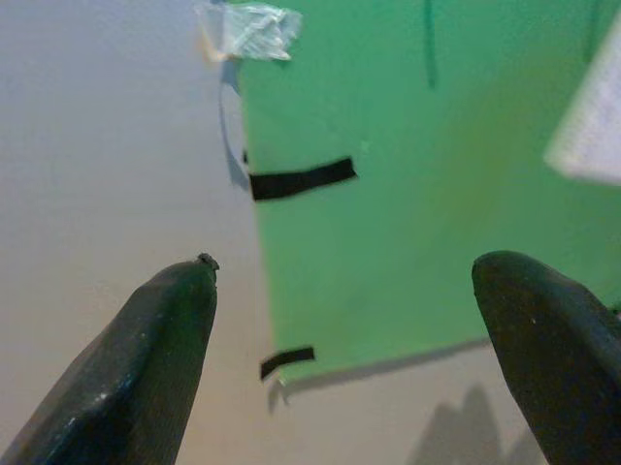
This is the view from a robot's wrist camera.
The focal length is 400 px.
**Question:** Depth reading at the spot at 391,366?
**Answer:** 32.2 cm

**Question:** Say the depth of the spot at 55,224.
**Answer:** 19.8 cm

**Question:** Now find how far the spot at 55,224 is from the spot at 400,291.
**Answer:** 20.6 cm

